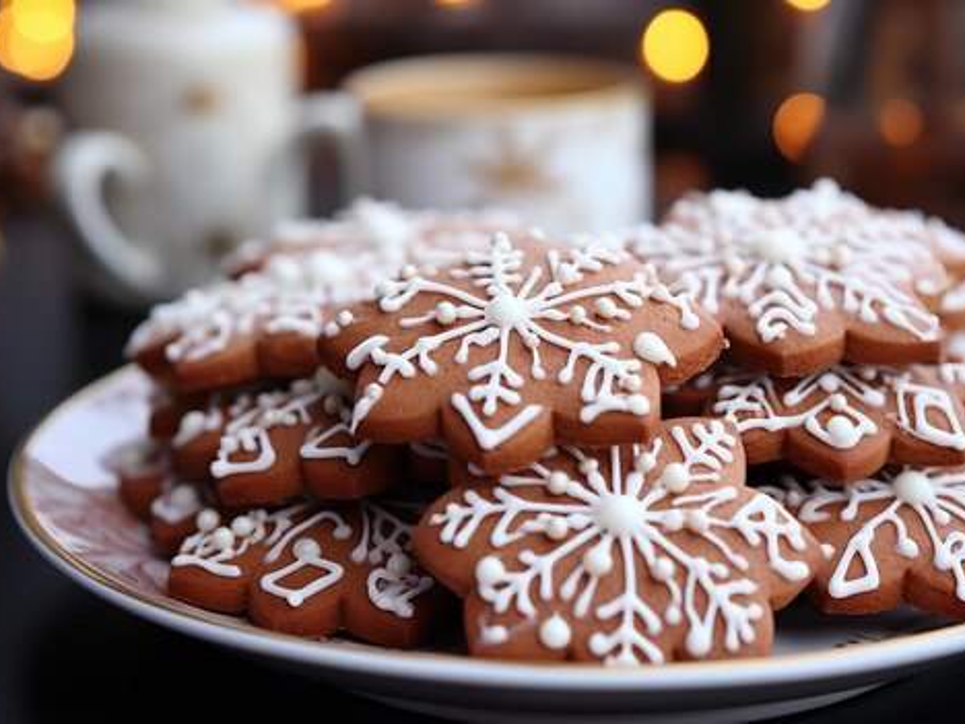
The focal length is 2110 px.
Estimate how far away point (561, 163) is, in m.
0.695
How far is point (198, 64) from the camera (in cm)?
71.6
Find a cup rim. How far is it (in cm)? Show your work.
Pixel: (491, 69)
Edge pixels: (341, 87), (642, 79)
Size in pixels = √((642 - 341)² + (87 - 79)²) = 301 px
Physical size ≈ 10.8 cm
Depth = focal length · physical size / size in pixels = 2110 · 10.8 / 301 = 75.7 cm
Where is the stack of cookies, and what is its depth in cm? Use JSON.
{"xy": [607, 430], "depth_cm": 42.3}
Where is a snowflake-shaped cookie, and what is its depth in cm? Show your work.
Pixel: (621, 551)
Edge pixels: (423, 560), (815, 547)
Size in pixels = √((815 - 423)² + (560 - 547)²) = 392 px
Physical size ≈ 7.8 cm
Depth = focal length · physical size / size in pixels = 2110 · 7.8 / 392 = 42.0 cm
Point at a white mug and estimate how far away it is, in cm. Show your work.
Pixel: (500, 137)
Edge pixels: (318, 112), (648, 153)
Size in pixels = √((648 - 318)² + (153 - 112)²) = 333 px
Physical size ≈ 11.0 cm
Depth = focal length · physical size / size in pixels = 2110 · 11.0 / 333 = 69.7 cm
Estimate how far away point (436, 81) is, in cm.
75.6
